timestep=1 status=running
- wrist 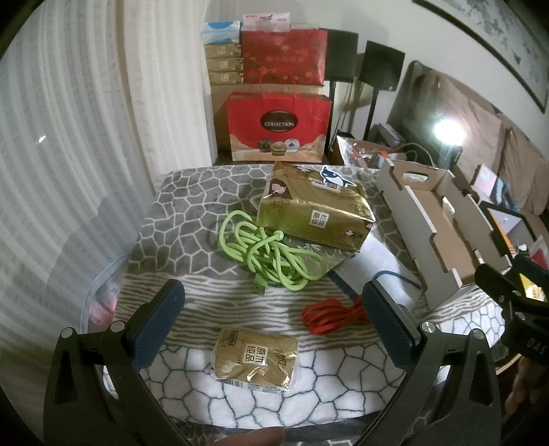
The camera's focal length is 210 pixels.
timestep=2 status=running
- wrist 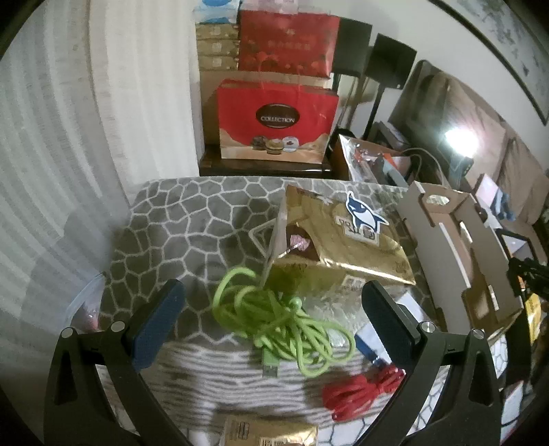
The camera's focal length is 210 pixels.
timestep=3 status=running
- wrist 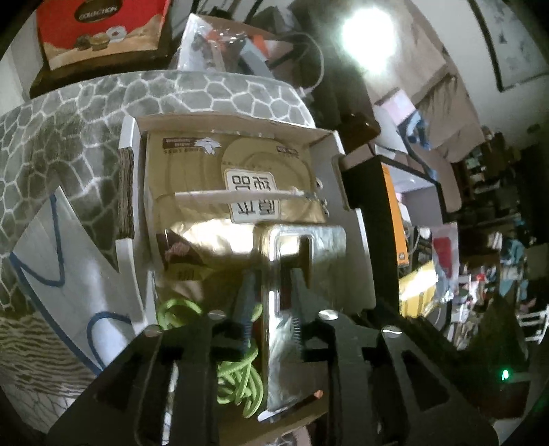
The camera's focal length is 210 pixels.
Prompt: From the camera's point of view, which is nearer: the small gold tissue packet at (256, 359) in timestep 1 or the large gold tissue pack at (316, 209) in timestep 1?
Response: The small gold tissue packet

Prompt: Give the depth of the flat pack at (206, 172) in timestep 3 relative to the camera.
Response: 120 mm

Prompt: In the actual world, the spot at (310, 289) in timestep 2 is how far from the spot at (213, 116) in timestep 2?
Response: 606 mm

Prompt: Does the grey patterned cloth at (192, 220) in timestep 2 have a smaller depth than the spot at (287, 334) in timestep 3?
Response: Nope

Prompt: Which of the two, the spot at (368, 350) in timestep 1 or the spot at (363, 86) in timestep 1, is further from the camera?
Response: The spot at (363, 86) in timestep 1

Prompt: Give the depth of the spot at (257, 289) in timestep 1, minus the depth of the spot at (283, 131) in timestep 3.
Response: 61 mm

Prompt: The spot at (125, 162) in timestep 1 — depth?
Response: 333 mm

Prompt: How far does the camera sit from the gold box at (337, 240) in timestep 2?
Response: 159 mm

